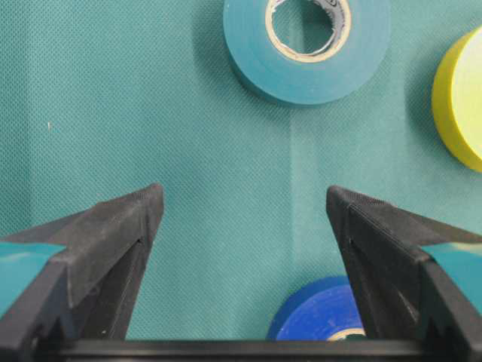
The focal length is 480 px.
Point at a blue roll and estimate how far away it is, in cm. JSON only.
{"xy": [287, 77], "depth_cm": 20.5}
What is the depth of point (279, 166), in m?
0.222
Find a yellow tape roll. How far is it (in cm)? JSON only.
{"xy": [457, 86], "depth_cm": 21.0}
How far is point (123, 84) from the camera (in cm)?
21.6
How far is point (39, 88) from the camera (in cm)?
21.3
